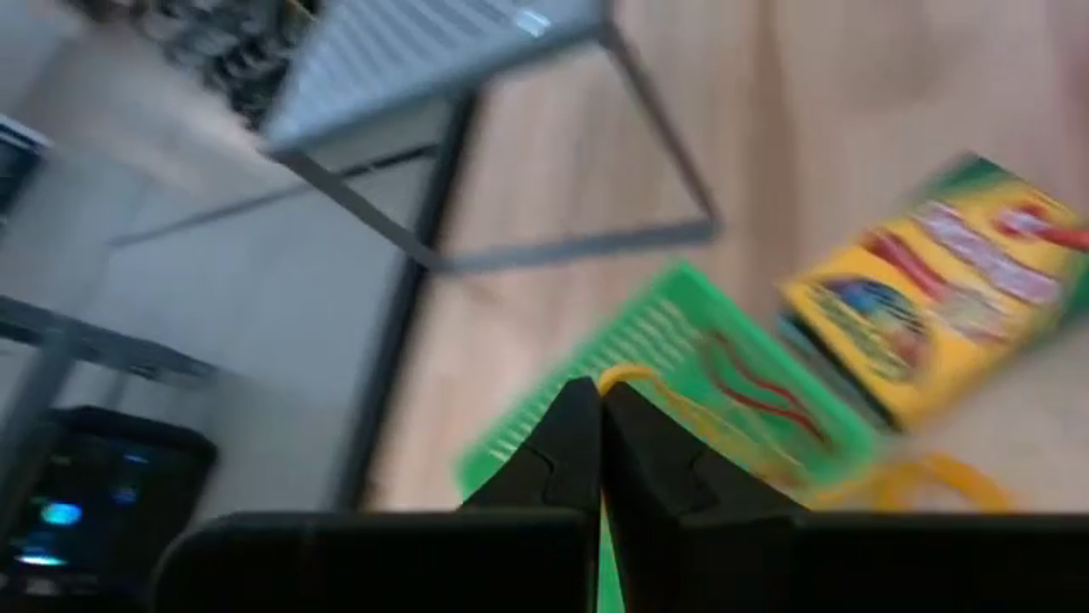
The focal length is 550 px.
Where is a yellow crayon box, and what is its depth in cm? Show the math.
Location: (955, 283)
Edge pixels: (892, 220), (994, 367)
Span in the image = √((994 − 892)² + (367 − 220)²) = 179 px
Physical span ≈ 7.0 cm
Depth = focal length × physical span / span in the image = 550 × 7.0 / 179 = 21.5 cm
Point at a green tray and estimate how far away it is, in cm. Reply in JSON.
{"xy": [652, 334], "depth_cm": 26.9}
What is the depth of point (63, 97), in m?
4.080
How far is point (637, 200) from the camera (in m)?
0.356
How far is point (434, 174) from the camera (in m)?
0.470
